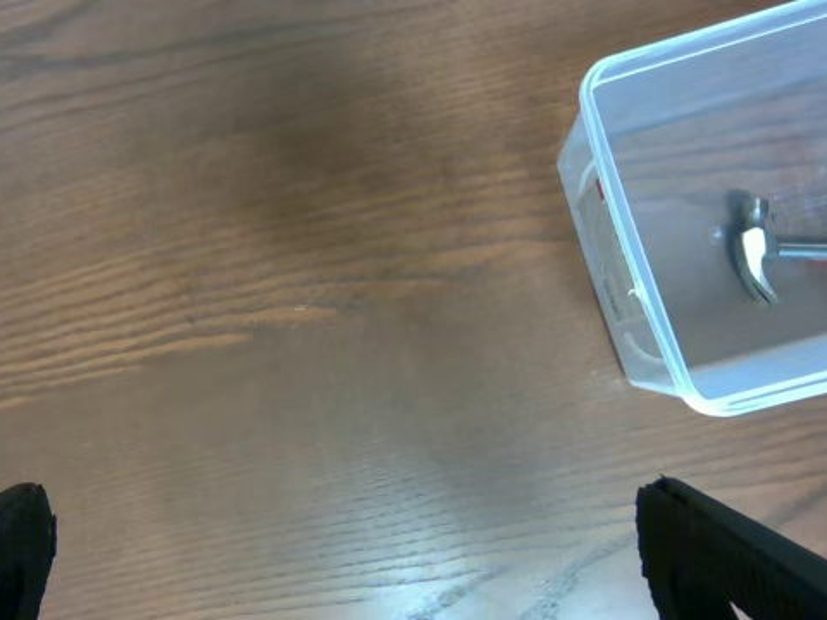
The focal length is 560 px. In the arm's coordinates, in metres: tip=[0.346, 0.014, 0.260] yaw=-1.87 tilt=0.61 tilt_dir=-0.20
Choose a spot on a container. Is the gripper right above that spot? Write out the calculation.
Container: pixel (760, 105)
Where the gripper would land: (390, 426)
Error right in the picture ~ 0.247 m
Error up in the picture ~ 0.213 m
Picture right, in the arm's axes = (cos(yaw), sin(yaw)) = (cos(-1.87), sin(-1.87)) = (-0.295, -0.956)
Picture up, in the arm's axes = (-sin(yaw), cos(yaw)) = (0.956, -0.295)
Move = error right * picture right + error up * picture up = 0.247 * (-0.295, -0.956) + 0.213 * (0.956, -0.295) = (0.131, -0.299) m
Target = tip + move = (0.346, 0.014) + (0.131, -0.299) = (0.477, -0.285) m
Length of the move = sqrt(0.131**2 + (-0.299)**2) = 0.326 m
Lined up (within 0.02 m)? 0.326 >= 0.02, so no
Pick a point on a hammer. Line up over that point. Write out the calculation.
Hammer: pixel (760, 247)
Where the gripper would land: (390, 426)
Error right in the picture ~ 0.239 m
Error up in the picture ~ 0.117 m
Picture right, in the arm's axes = (cos(yaw), sin(yaw)) = (cos(-1.87), sin(-1.87)) = (-0.295, -0.956)
Picture up, in the arm's axes = (-sin(yaw), cos(yaw)) = (0.956, -0.295)
Move = error right * picture right + error up * picture up = 0.239 * (-0.295, -0.956) + 0.117 * (0.956, -0.295) = (0.041, -0.263) m
Target = tip + move = (0.346, 0.014) + (0.041, -0.263) = (0.387, -0.249) m
Length of the move = sqrt(0.041**2 + (-0.263)**2) = 0.266 m
Lined up before moving (within 0.02 m)? 0.266 >= 0.02, so no
